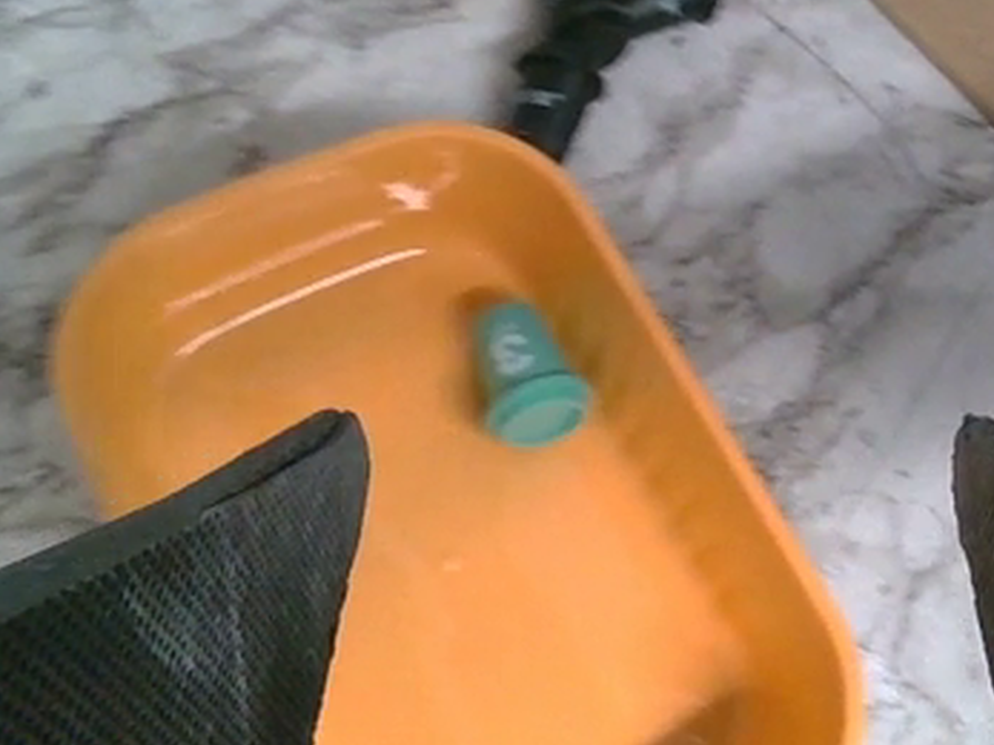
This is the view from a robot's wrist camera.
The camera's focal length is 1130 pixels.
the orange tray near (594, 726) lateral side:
left
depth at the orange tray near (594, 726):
35.9 centimetres
